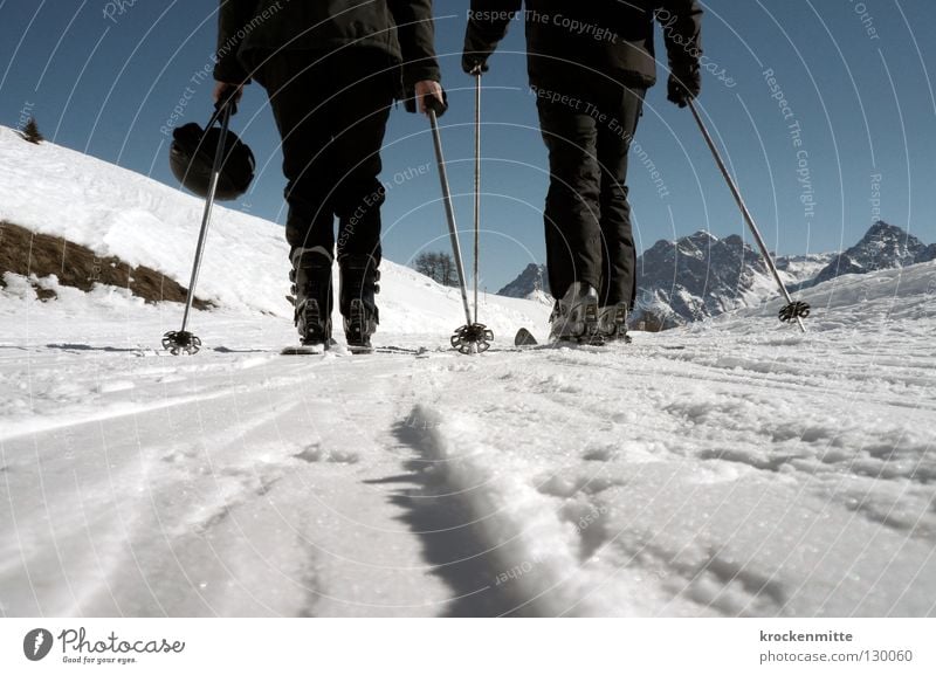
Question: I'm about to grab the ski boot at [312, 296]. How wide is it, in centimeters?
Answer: Around 12.4cm

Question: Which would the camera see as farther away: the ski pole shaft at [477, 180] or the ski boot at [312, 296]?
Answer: The ski pole shaft

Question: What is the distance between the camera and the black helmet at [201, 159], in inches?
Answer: Around 86.5in

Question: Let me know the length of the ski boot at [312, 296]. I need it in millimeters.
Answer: Around 324mm

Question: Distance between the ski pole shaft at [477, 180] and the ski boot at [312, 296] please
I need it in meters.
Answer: Around 0.931m

